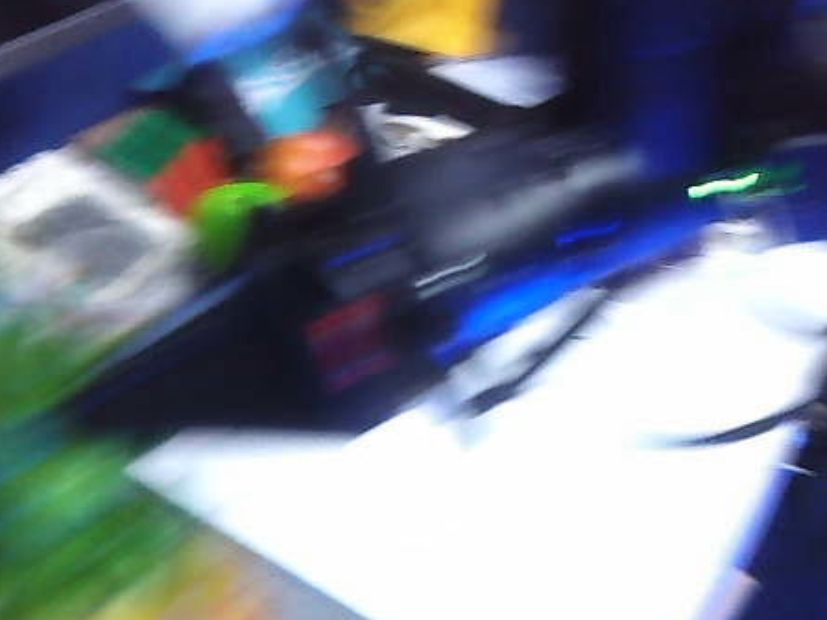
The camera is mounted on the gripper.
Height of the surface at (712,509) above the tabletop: 0.0 inches
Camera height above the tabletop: 15.7 inches
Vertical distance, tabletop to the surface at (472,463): 0.0 inches
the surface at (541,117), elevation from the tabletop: 11.2 inches
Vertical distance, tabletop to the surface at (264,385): 9.1 inches
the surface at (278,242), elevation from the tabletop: 10.6 inches
